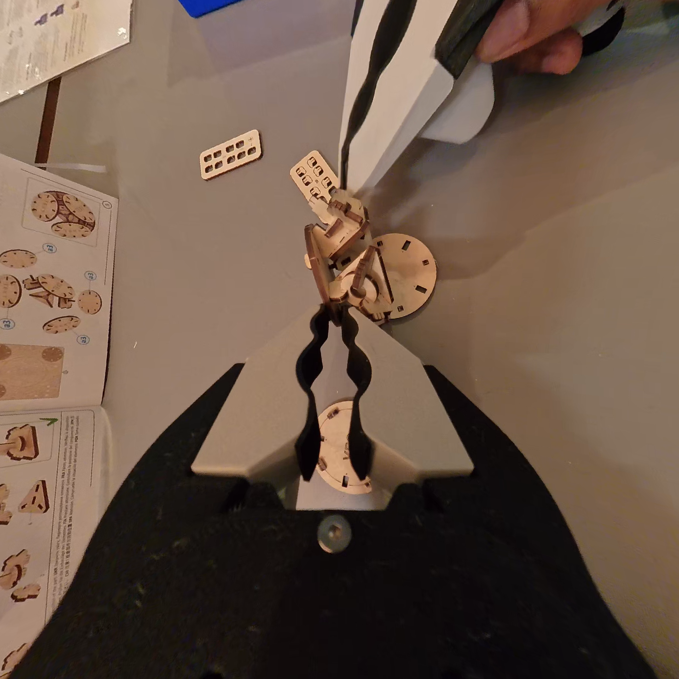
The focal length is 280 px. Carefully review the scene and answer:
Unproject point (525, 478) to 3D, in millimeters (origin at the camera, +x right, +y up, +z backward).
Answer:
(41, -31, -63)

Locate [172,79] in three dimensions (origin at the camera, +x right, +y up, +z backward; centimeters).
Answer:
(-14.9, 23.2, -25.4)

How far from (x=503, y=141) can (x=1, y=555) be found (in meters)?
0.390

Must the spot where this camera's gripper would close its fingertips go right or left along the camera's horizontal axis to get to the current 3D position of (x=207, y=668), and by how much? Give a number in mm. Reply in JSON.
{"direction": "left", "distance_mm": 17}

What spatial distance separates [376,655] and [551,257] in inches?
7.16

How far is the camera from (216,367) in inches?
8.09

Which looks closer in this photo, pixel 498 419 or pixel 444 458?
pixel 444 458

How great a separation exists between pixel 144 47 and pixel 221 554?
1.369 feet

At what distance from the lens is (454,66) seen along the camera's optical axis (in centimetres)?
9.9

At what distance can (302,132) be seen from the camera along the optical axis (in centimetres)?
20.9

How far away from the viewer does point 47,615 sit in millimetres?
180

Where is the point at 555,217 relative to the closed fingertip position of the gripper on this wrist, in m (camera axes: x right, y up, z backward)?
(0.118, 0.053, -0.004)

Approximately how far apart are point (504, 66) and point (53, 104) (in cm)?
42.9

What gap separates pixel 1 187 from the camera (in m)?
0.200

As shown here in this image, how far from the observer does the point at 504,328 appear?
157 mm

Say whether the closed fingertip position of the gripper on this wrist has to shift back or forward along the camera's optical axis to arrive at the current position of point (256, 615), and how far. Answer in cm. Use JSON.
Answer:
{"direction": "back", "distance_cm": 11.1}

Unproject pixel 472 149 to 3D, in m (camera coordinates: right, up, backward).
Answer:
(0.081, 0.115, -0.173)

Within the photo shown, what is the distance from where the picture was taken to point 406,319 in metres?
0.172

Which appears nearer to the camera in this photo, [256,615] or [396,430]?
[256,615]

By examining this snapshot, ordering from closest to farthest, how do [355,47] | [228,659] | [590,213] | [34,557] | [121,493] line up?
[228,659], [121,493], [355,47], [590,213], [34,557]

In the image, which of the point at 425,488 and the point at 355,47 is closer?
the point at 425,488

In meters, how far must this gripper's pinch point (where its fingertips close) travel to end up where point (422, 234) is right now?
0.076

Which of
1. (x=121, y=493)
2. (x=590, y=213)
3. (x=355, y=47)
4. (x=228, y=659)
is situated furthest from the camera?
(x=590, y=213)

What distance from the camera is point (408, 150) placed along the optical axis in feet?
0.605

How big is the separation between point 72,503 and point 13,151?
37.5cm

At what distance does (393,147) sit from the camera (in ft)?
0.398

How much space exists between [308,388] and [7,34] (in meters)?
0.599
